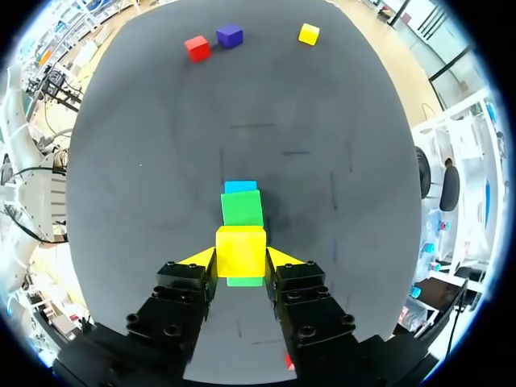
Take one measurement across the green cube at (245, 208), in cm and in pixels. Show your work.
Real size ≈ 3.0 cm
Edge pixels: (223, 211), (261, 207)
Size in pixels = √((261 − 223)² + (211 − 207)²) = 38 px
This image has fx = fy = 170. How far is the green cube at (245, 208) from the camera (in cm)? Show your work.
Depth = focal length × real size / size in pixels = 170 × 3.0 / 38 = 13.4 cm
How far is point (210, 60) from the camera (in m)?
0.202
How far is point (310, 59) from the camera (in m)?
0.200
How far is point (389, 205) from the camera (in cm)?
18.3
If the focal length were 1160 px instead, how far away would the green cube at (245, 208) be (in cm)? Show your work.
Depth = focal length × real size / size in pixels = 1160 × 3.0 / 38 = 91.6 cm
